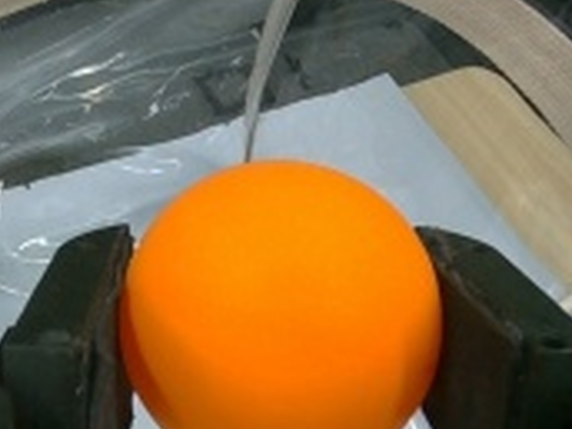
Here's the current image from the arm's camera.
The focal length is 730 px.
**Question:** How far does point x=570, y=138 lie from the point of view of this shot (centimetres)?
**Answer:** Approximately 26.7 cm.

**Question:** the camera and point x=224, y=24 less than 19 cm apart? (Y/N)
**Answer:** N.

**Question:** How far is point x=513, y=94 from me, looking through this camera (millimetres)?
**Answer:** Approximately 520 mm.

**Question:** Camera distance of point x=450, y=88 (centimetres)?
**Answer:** Approximately 51.0 cm.

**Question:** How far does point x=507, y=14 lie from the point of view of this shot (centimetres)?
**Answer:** Approximately 27.1 cm.

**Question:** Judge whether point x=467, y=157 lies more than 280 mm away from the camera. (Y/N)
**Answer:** Y.

